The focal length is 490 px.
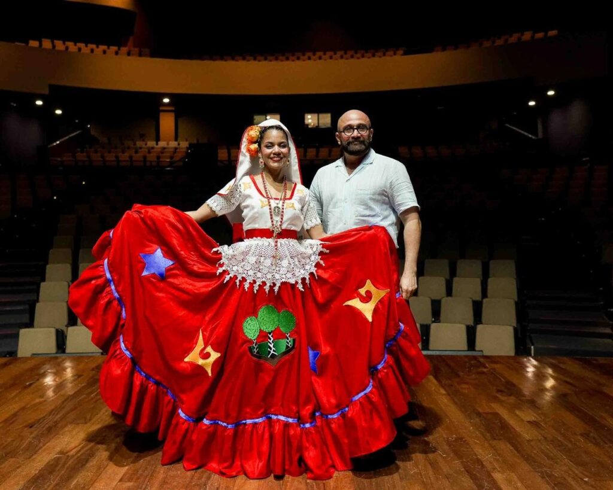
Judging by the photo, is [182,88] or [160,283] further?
[182,88]

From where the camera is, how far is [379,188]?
2006 millimetres

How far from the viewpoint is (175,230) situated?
1742 millimetres

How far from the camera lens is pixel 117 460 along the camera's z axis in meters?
1.66

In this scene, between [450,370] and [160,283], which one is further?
[450,370]

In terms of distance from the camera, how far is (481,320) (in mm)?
3795

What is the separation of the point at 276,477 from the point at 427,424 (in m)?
0.73

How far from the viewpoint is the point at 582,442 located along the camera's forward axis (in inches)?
70.5

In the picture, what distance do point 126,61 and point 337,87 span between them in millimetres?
3798

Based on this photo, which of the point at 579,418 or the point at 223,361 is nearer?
the point at 223,361

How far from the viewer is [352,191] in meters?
2.02

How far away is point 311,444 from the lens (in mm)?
1583

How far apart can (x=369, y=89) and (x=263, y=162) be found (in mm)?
7488

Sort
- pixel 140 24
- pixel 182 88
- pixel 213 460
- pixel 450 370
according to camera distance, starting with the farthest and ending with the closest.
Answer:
1. pixel 140 24
2. pixel 182 88
3. pixel 450 370
4. pixel 213 460

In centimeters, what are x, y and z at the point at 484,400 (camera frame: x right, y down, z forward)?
(82, 71, 225)

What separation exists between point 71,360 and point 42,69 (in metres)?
7.03

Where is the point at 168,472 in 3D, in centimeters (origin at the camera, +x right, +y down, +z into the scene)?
(-44, 72, 156)

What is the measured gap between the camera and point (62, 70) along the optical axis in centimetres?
836

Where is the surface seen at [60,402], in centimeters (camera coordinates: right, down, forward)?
(-111, 72, 223)

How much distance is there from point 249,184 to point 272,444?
2.95 feet

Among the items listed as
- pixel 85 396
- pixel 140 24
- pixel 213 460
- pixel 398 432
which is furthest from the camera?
pixel 140 24

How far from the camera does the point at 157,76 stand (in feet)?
29.2

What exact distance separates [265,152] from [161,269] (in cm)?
55
